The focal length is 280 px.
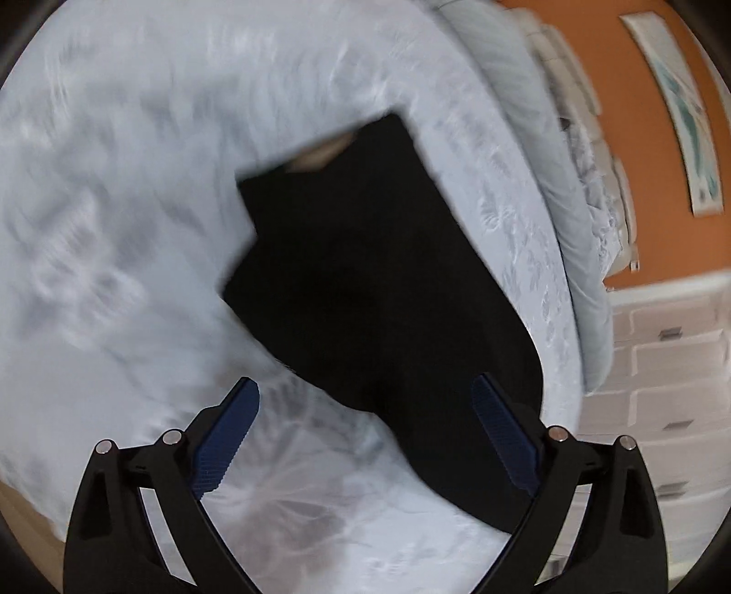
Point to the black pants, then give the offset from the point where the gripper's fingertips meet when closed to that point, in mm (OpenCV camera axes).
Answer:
[379, 293], offset (12, -38, 68)

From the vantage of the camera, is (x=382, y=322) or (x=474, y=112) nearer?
(x=382, y=322)

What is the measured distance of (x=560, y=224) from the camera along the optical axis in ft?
2.358

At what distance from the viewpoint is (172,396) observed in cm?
11.0

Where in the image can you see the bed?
(114,206)

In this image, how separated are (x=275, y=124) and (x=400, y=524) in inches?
13.32

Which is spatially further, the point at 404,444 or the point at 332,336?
the point at 404,444

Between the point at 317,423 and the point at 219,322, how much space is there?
0.084 meters

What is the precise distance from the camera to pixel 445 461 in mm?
216

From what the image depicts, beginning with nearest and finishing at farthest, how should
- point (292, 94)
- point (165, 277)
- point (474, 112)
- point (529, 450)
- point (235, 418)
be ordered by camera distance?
point (529, 450)
point (235, 418)
point (165, 277)
point (292, 94)
point (474, 112)

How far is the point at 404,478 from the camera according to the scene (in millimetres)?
200

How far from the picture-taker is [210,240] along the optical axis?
13.3 centimetres

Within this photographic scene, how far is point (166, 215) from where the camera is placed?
11.7 cm

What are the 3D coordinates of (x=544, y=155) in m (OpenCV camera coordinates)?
(0.545, -0.426, 0.640)

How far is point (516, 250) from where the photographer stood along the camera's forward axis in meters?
0.426

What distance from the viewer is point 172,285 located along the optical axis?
11.8 centimetres

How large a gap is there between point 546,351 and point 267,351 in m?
0.560

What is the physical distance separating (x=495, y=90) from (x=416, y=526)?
972mm

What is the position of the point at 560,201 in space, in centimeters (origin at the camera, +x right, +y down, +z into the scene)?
(61.7, -29.9, 68.7)
